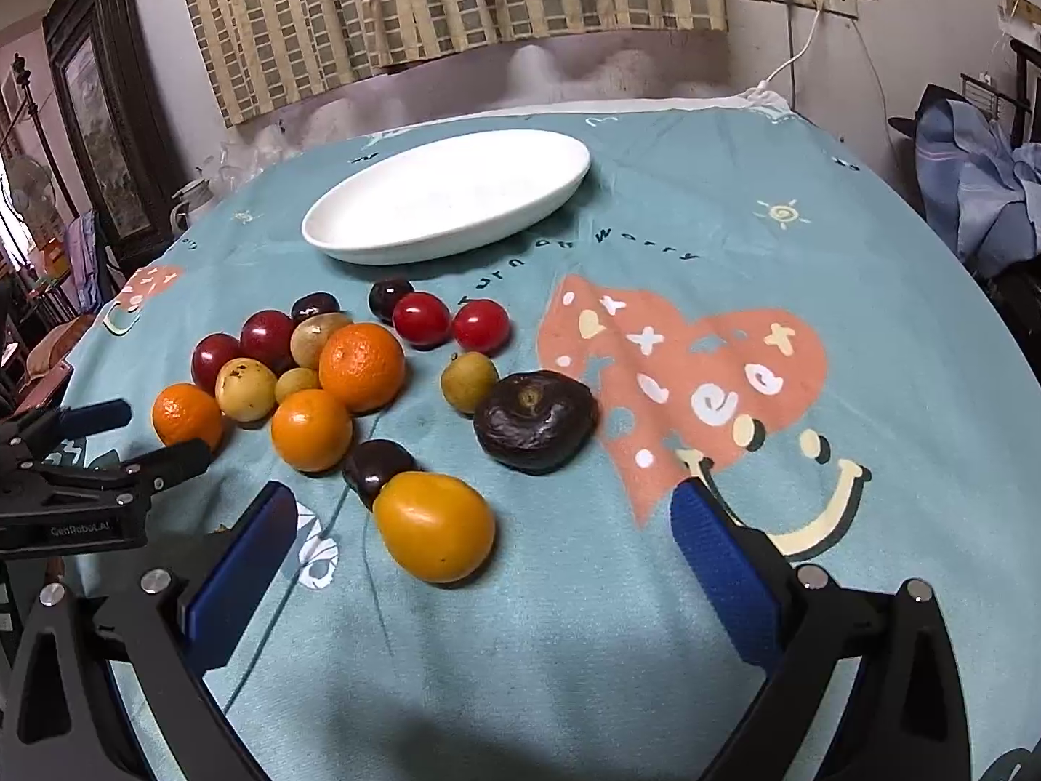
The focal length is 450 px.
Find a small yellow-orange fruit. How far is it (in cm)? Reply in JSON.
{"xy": [435, 526], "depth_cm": 13.4}
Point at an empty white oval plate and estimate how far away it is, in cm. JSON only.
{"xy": [446, 196], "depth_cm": 40.1}
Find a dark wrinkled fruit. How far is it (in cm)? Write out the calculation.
Pixel: (535, 420)
Opposite edges: (500, 463), (569, 377)
Apparent size = √((569 − 500)² + (463 − 377)²) = 110 px
Actual size ≈ 4.4 cm
Distance = focal length × actual size ÷ apparent size = 450 × 4.4 ÷ 110 = 18.0 cm
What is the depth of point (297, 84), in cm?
105.8
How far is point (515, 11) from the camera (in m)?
0.849
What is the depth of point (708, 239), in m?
0.259
